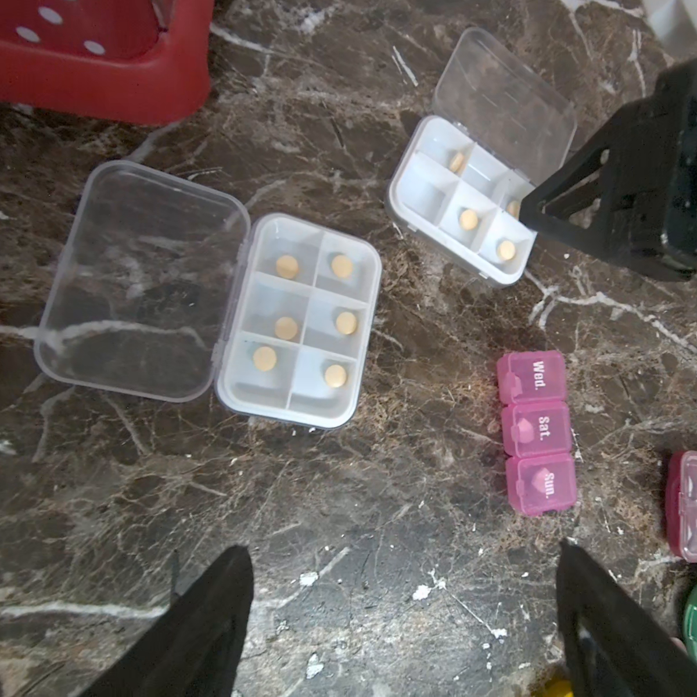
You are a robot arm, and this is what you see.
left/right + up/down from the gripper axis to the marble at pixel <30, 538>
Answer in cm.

The sideways and vertical offset from the gripper's axis to the marble at pixel <30, 538> is 15.8cm to the left and 5.4cm down.

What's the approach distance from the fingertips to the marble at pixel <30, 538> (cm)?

The forward offset of the marble at pixel <30, 538> from the gripper's fingertips along the approach axis is 5.2cm.

